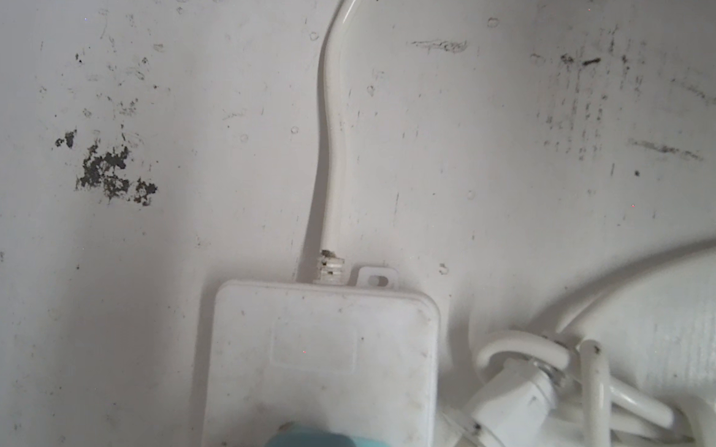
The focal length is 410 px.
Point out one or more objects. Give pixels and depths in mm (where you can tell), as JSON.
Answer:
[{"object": "cord", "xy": [334, 86]}, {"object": "loose white plug", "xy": [509, 405], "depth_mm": 127}]

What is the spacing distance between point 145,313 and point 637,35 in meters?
0.220

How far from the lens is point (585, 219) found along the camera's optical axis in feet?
0.515

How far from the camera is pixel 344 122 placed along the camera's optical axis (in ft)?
0.581

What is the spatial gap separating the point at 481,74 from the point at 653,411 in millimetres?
119

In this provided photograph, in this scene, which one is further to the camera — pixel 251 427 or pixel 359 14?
pixel 359 14

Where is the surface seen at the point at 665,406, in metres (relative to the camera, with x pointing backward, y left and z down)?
(-0.125, -0.086, 0.049)

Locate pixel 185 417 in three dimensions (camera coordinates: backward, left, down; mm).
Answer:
(-167, 75, 79)

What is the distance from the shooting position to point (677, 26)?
164mm

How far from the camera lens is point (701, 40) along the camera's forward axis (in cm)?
16.1

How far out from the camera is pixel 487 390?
0.434 feet

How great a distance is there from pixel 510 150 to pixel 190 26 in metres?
0.155

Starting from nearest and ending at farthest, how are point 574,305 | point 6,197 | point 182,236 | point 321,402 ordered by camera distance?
point 321,402
point 574,305
point 182,236
point 6,197

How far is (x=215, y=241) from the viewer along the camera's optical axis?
0.583 feet

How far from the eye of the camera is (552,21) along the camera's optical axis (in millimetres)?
170

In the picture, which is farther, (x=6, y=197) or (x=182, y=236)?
(x=6, y=197)

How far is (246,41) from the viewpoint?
0.191 m

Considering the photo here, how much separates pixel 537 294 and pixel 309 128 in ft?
0.353
